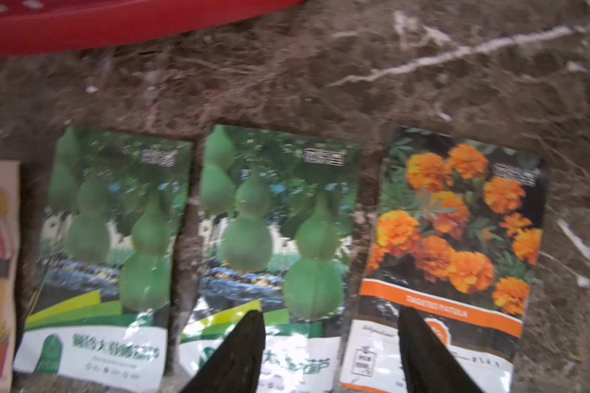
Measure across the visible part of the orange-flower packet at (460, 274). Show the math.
Physical span ≈ 10.9 cm
Endpoints: (369, 256), (530, 288)
Span in the image = √((530 − 369)² + (288 − 256)²) = 164 px
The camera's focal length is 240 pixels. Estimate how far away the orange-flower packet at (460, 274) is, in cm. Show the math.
Depth = focal length × physical span / span in the image = 240 × 10.9 / 164 = 16.0 cm
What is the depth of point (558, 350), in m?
0.167
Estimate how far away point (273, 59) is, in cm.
18.6
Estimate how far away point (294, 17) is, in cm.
18.6
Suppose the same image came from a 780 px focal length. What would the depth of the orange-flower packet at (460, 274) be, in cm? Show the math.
Depth = focal length × physical span / span in the image = 780 × 10.9 / 164 = 51.8 cm
